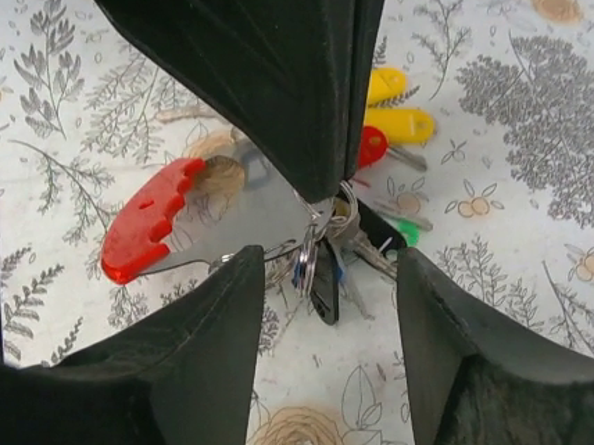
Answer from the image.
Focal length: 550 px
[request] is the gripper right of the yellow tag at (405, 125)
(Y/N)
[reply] N
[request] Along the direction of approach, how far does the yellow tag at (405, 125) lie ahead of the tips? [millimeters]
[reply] approx. 134 mm
